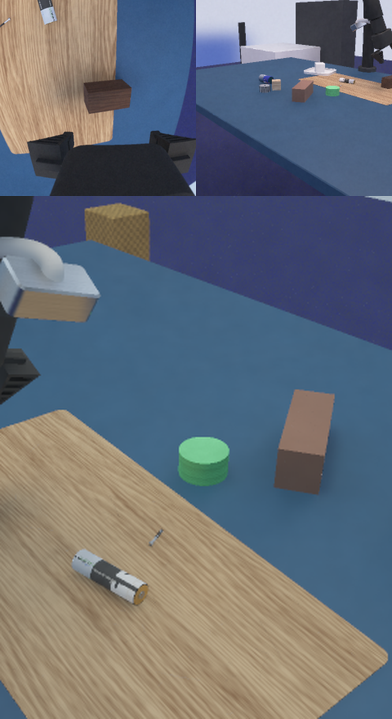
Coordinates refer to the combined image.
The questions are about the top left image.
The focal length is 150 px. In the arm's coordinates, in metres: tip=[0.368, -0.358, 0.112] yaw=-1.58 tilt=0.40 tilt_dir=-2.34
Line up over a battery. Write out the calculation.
Battery: pixel (44, 1)
Spot straight below the gripper: (94, 104)
Error right in the image ≈ -0.059 m
Error up in the image ≈ 0.147 m
Image right, in the arm's axes = (cos(yaw), sin(yaw)) = (cos(-1.58), sin(-1.58)) = (-0.009, -1.000)
Image up, in the arm's axes = (-sin(yaw), cos(yaw)) = (1.000, -0.009)
Move = error right × image right + error up × image up = -0.059 × (-0.009, -1.000) + 0.147 × (1.000, -0.009) = (0.148, 0.058) m
Goal = tip + move = (0.368, -0.358) + (0.148, 0.058) = (0.516, -0.300) m
Length of the move = √(0.148² + 0.058²) = 0.159 m
Lined up already (within 0.02 m)? 0.159 ≥ 0.02, so no
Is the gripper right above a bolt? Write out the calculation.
Bolt: pixel (5, 22)
Spot straight below the gripper: (94, 104)
Error right in the image ≈ -0.120 m
Error up in the image ≈ 0.128 m
Image right, in the arm's axes = (cos(yaw), sin(yaw)) = (cos(-1.58), sin(-1.58)) = (-0.009, -1.000)
Image up, in the arm's axes = (-sin(yaw), cos(yaw)) = (1.000, -0.009)
Move = error right × image right + error up × image up = -0.120 × (-0.009, -1.000) + 0.128 × (1.000, -0.009) = (0.129, 0.119) m
Goal = tip + move = (0.368, -0.358) + (0.129, 0.119) = (0.497, -0.239) m
Length of the move = √(0.129² + 0.119²) = 0.176 m
Lined up (within 0.02 m)? 0.176 ≥ 0.02, so no
